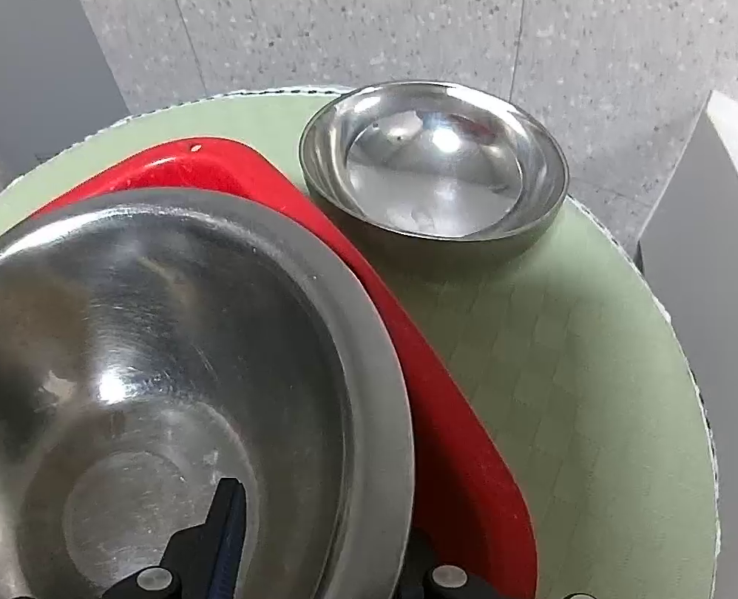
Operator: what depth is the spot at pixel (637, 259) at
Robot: About 84.9 cm
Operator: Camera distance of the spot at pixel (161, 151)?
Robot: About 16.2 cm
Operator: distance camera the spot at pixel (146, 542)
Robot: About 14.4 cm
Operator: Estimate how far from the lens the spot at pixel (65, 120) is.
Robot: About 101.5 cm
